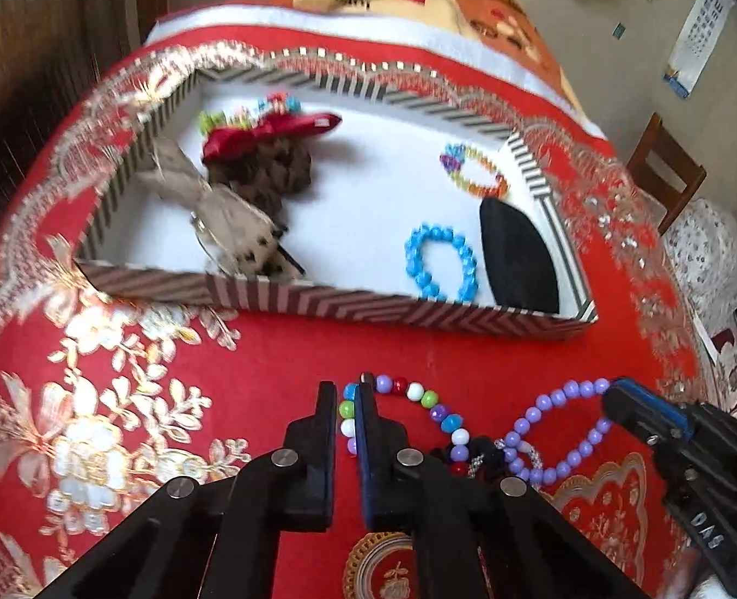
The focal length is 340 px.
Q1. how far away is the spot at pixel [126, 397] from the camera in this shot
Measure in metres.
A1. 0.135m

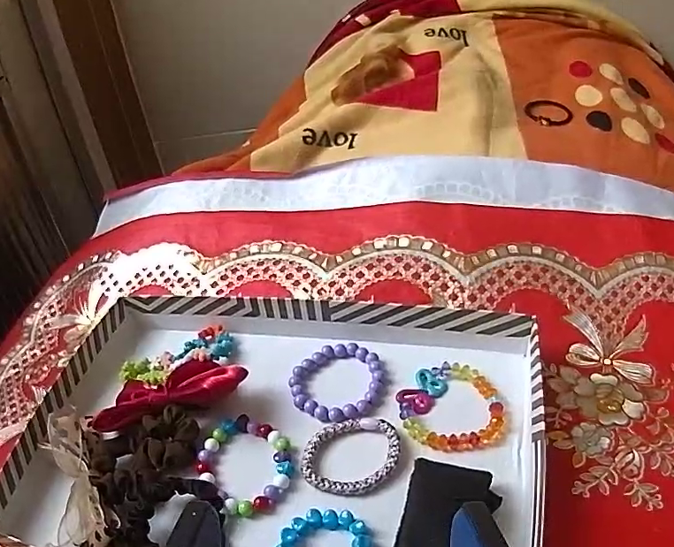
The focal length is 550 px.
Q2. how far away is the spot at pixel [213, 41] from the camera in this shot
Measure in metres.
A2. 0.754m

